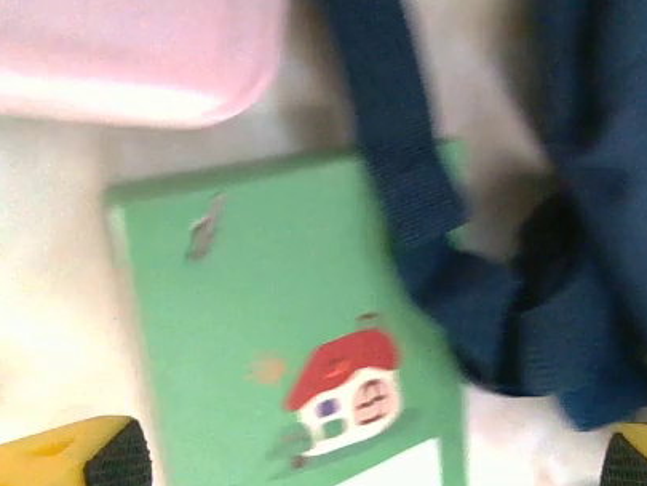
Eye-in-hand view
A hand sweeping in sideways from the right side of the frame would come level with which one first, the dark bag strap at (374, 106) or the green booklet at (269, 360)?
Answer:
the dark bag strap
Which side of the dark bag strap at (374, 106), right or left from the camera's view, is nearer to the green booklet at (269, 360) for a hand to reach in?
Answer:
left
With y measured upward from the image's bottom edge, which of the dark bag strap at (374, 106) or the green booklet at (269, 360) comes first when sorting by y descending?
Answer:
the dark bag strap
